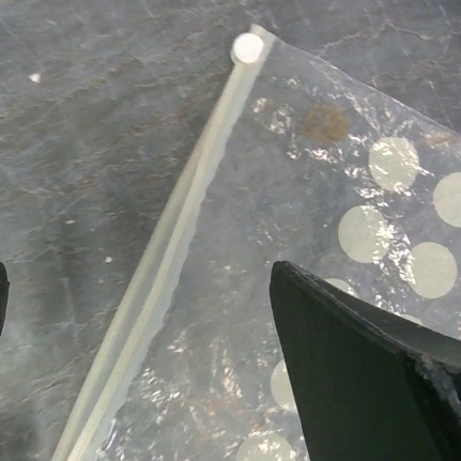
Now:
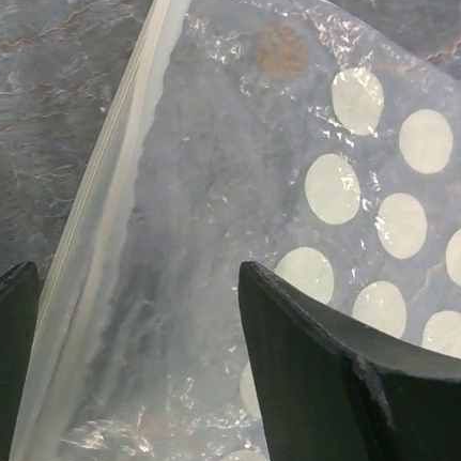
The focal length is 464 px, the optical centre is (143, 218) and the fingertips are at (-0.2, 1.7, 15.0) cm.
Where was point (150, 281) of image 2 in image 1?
[203, 292]
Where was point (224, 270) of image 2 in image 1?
[263, 288]
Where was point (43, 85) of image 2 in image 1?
[161, 154]
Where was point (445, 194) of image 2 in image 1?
out of view
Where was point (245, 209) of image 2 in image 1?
[285, 244]
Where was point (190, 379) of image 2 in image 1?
[230, 368]
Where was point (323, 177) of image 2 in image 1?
[355, 224]
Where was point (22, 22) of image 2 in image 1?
[150, 112]
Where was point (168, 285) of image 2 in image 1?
[218, 295]
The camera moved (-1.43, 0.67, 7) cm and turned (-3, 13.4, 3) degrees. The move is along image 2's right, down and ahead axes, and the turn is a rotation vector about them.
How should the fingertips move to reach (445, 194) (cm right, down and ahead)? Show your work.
In image 1: out of view, so can't triangulate
Depth: about 21.6 cm
Right of the camera: about 14.2 cm
Down from the camera: about -1.2 cm
Offset = (right, down, depth) - fingertips = (14.2, -1.2, 21.6) - (-0.2, 1.7, 15.0) = (14.4, -2.9, 6.6) cm
Would the fingertips close on that exact spot? no
